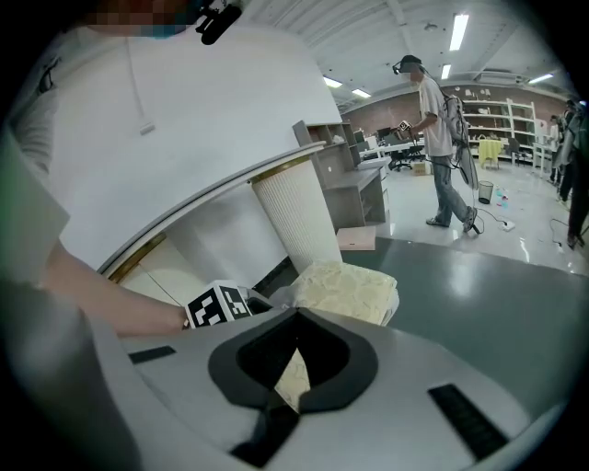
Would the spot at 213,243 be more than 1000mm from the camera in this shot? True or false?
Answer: false
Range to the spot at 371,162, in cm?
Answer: 126cm
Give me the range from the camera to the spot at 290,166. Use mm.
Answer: 463mm
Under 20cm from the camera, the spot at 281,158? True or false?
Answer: false
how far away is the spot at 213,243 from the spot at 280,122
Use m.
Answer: 1.05m
